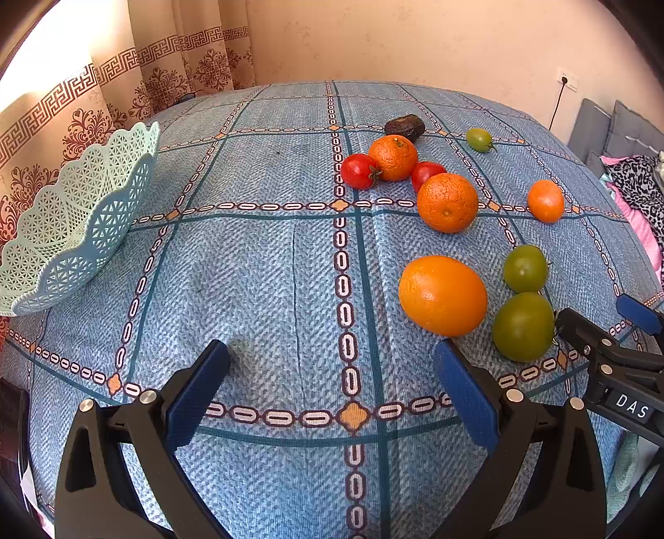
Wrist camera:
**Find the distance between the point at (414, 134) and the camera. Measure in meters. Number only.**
0.207

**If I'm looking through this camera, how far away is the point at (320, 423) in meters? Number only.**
0.093

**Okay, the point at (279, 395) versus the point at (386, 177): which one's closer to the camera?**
point at (279, 395)

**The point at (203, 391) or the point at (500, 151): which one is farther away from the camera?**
point at (500, 151)

